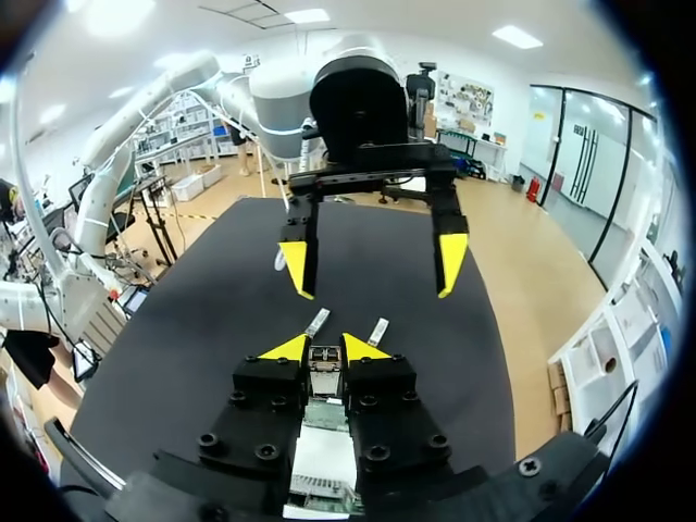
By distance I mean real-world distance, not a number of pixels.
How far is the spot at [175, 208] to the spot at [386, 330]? 297.9 cm
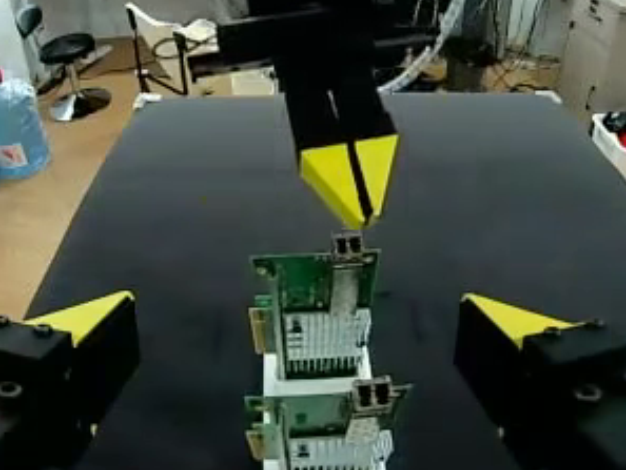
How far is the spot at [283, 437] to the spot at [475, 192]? 37.9 cm
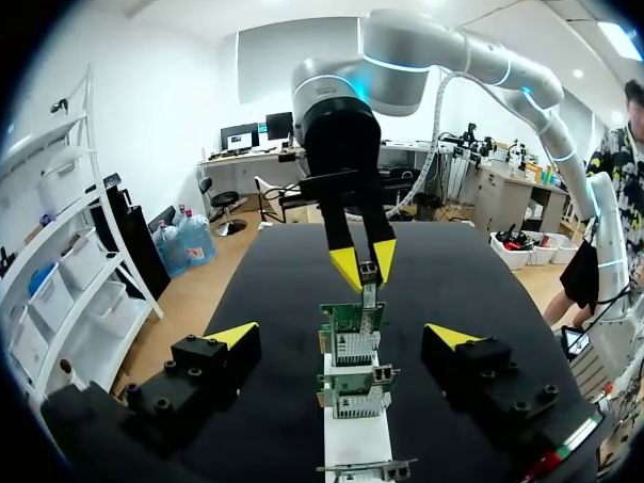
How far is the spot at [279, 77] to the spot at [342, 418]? 320.2 cm
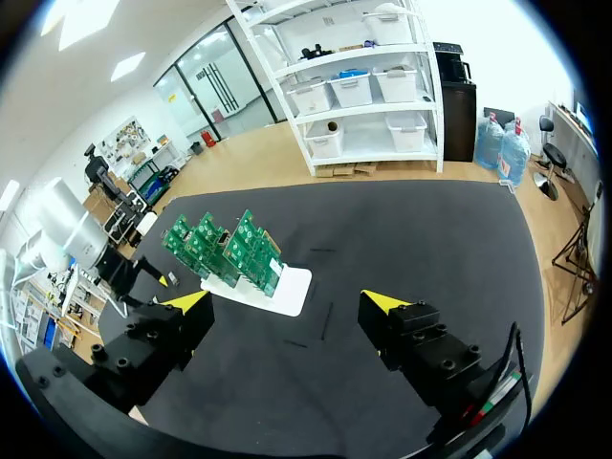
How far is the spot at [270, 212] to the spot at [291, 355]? 30.9 cm
